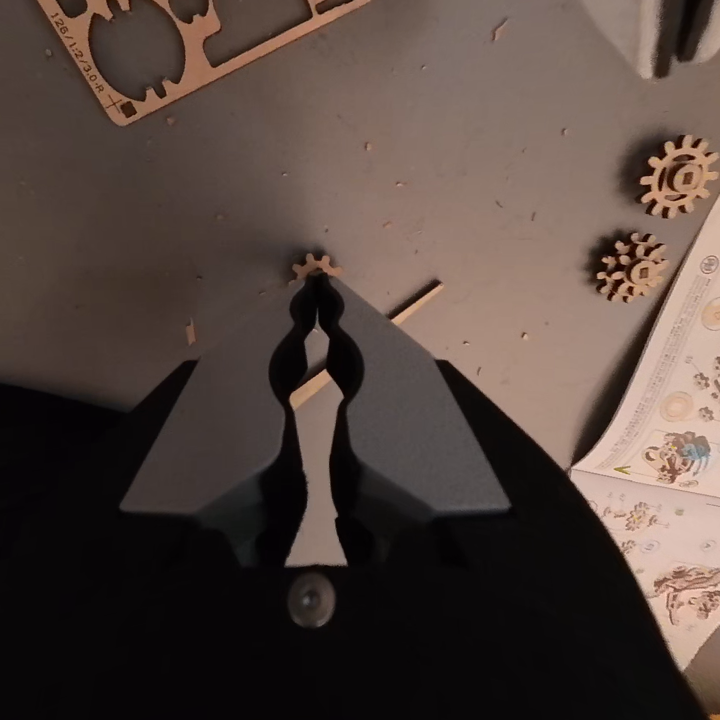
**I want to know how far pixel column 618, row 158 is from the camera.**
16.1 centimeters.

**I need to know: is pixel column 639, row 315 over 9 centimeters from the camera?**
Yes.

**What's the front-to-back distance from pixel column 413, row 415 to pixel column 561, row 154, relative to the camera?**
7.3 centimeters.

**I want to know how far pixel column 96, row 82 is from the camera.**
11.8 centimeters.

**closer to camera: pixel column 157, row 26 or pixel column 312, row 417?**
Pixel column 157, row 26.

**Calculate the distance from pixel column 96, row 82 to pixel column 157, row 26.**
2.8 centimeters.

